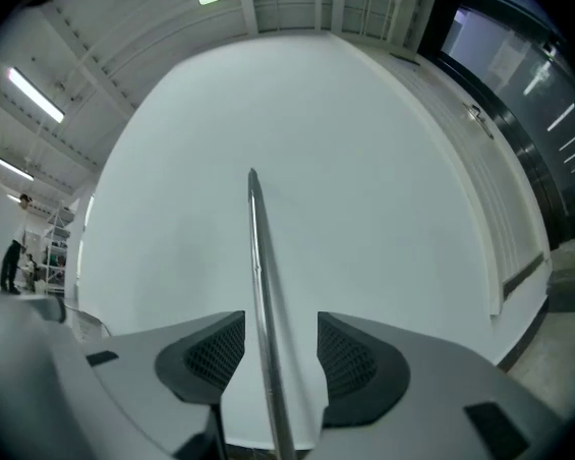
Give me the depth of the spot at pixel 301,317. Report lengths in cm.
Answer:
25.9 cm.
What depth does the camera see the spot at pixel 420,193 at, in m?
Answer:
0.315 m.
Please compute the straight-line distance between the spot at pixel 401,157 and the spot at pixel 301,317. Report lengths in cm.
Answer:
46.7 cm.
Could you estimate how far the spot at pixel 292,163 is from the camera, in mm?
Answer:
344 mm.
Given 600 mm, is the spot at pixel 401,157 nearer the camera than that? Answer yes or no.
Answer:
Yes.
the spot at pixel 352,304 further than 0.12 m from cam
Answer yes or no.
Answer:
Yes.
